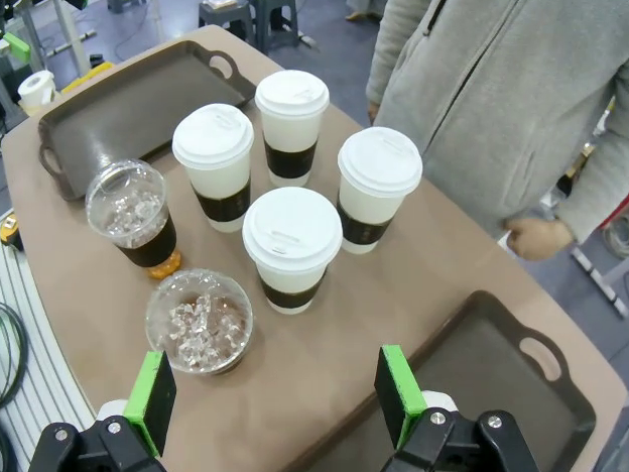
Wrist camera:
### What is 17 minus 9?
17 minus 9 is 8.

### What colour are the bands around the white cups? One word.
Black

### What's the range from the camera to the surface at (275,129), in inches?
17.2

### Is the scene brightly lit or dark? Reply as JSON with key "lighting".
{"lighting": "bright"}

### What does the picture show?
A two-jawed gripper faces a table holding several drinks in disposable cups and two dark trays, with a person in a grey jacket standing nearby.

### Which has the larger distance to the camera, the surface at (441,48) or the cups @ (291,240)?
surface at (441,48)

